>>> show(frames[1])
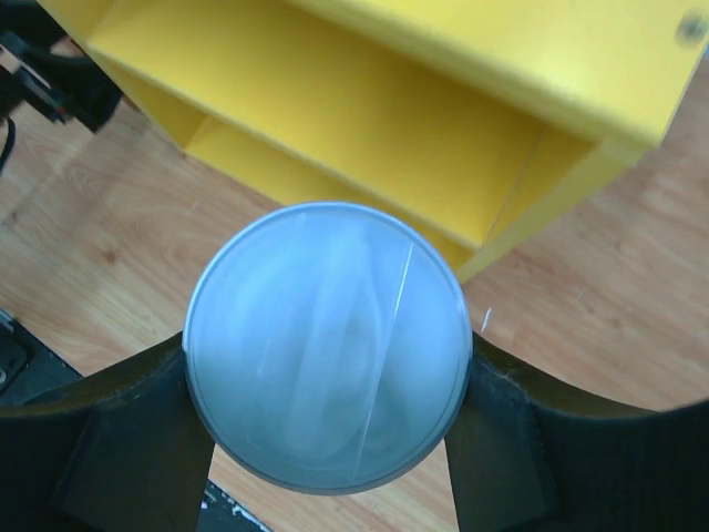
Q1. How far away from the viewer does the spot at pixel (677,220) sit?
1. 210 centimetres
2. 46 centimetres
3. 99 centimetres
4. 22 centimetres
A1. 2. 46 centimetres

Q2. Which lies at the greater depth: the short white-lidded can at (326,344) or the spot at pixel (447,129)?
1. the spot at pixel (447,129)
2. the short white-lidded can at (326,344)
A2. 1. the spot at pixel (447,129)

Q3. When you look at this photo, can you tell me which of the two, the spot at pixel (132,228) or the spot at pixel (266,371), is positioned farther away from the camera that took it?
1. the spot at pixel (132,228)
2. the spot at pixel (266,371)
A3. 1. the spot at pixel (132,228)

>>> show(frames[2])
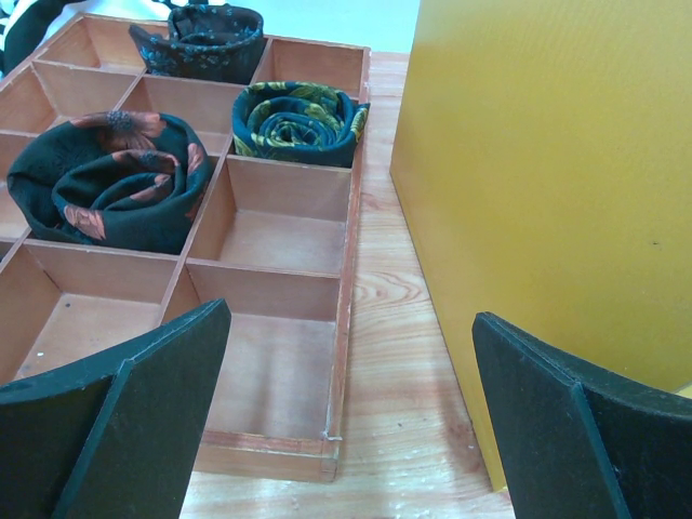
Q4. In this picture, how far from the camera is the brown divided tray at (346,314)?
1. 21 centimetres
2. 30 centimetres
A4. 1. 21 centimetres

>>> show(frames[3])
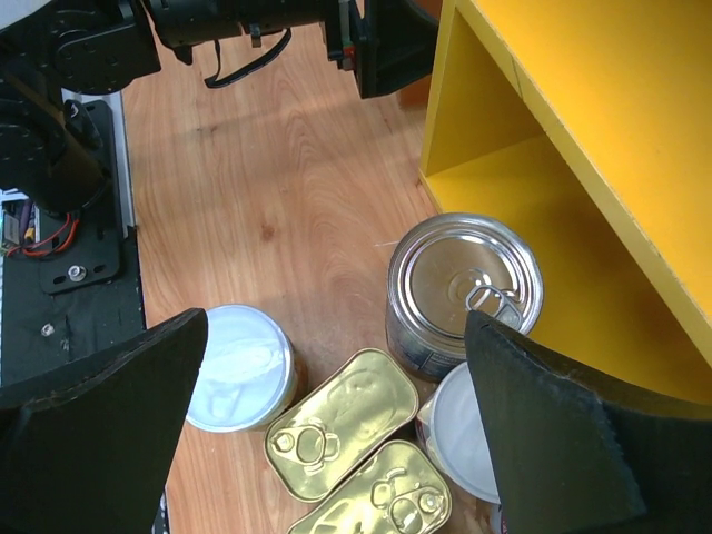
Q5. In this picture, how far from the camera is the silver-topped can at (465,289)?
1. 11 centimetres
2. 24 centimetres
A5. 2. 24 centimetres

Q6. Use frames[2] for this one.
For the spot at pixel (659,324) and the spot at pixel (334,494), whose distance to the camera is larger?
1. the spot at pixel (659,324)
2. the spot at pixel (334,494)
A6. 2. the spot at pixel (334,494)

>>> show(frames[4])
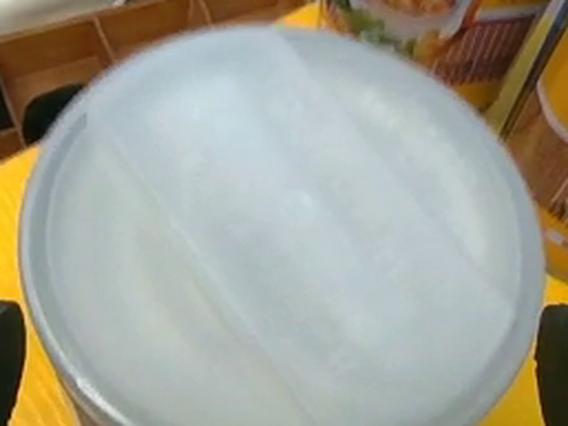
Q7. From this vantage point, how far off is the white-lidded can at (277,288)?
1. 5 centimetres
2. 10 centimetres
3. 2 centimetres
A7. 2. 10 centimetres

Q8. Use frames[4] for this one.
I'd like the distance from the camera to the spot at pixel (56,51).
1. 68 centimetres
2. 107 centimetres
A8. 1. 68 centimetres

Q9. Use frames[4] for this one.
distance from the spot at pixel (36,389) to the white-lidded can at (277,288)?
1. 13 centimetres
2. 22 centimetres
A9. 1. 13 centimetres

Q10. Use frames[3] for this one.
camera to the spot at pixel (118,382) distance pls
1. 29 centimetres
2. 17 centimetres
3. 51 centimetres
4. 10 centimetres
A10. 4. 10 centimetres

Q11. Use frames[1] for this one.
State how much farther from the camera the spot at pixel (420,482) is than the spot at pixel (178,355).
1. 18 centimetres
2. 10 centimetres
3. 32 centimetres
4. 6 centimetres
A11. 3. 32 centimetres

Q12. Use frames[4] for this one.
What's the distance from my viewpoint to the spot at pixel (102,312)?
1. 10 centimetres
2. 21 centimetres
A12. 1. 10 centimetres

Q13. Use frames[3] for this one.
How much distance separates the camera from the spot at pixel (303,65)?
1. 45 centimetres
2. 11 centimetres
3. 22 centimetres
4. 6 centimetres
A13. 1. 45 centimetres

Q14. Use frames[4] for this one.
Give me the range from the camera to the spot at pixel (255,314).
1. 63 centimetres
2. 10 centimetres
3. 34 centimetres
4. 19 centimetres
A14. 2. 10 centimetres

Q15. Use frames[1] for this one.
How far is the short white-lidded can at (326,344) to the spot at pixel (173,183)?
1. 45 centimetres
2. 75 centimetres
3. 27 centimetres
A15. 1. 45 centimetres

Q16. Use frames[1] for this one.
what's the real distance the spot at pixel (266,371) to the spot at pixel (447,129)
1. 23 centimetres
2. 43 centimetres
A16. 1. 23 centimetres

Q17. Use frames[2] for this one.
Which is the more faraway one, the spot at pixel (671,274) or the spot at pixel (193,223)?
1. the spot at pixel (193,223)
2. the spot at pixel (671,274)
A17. 1. the spot at pixel (193,223)

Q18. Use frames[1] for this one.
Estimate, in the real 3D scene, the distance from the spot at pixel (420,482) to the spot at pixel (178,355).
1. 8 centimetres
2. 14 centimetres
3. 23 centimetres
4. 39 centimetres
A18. 4. 39 centimetres

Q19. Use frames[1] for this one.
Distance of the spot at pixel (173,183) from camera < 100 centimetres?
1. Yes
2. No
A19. 1. Yes

